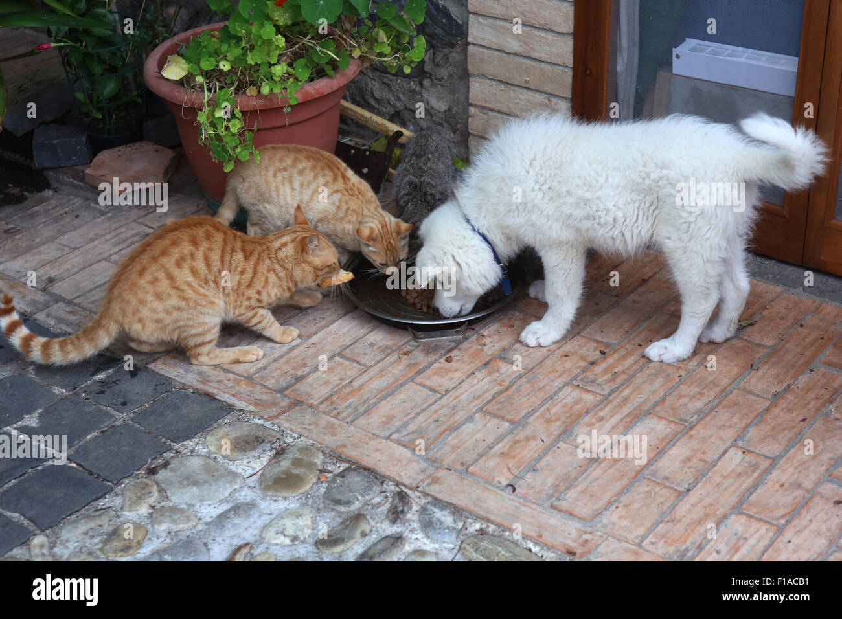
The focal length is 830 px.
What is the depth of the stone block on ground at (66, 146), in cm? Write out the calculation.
Edge pixels: (32, 146), (91, 146)
True span ≈ 38.2 cm
Apparent span = 91 − 32 = 59 px
Depth = focal length × true span / apparent span = 830 × 38.2 / 59 = 537.4 cm
